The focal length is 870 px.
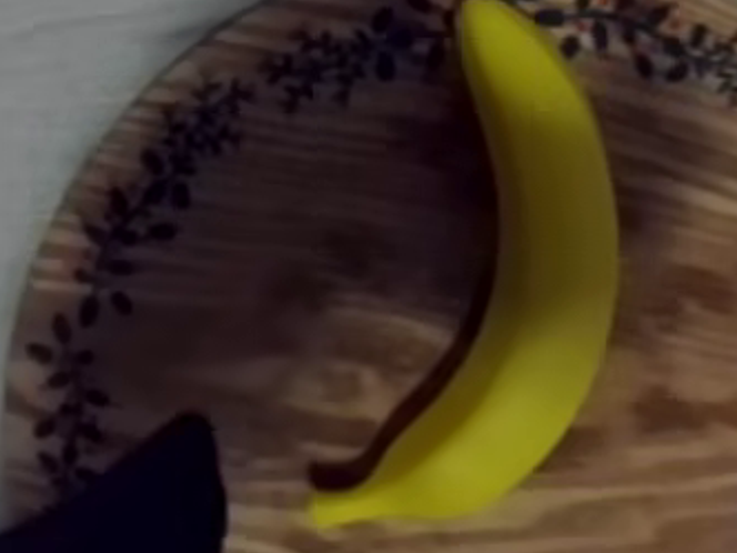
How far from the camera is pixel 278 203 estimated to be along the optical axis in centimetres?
22.8

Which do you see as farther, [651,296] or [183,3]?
[651,296]

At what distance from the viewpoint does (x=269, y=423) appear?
246 mm

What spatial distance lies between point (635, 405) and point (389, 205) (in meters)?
0.098

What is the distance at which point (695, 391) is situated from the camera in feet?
0.831

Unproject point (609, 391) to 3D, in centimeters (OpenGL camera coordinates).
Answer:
(7.2, -3.5, -25.1)

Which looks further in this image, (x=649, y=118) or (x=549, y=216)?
(x=649, y=118)

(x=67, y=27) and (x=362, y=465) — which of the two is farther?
(x=362, y=465)

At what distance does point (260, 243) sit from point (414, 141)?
0.049m

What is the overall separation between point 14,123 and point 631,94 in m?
0.170

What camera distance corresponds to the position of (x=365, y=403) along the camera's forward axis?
24.6cm

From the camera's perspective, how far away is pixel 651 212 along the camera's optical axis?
23.9 centimetres

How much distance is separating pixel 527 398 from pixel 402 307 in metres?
0.045

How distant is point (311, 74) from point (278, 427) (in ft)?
0.326

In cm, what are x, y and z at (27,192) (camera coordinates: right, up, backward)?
(-9.5, 2.2, -22.5)

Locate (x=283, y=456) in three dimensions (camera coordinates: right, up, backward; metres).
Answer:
(-0.026, -0.052, -0.248)

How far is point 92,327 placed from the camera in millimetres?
229

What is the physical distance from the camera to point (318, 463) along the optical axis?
250 millimetres

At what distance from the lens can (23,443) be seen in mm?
234

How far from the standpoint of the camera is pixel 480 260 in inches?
9.39
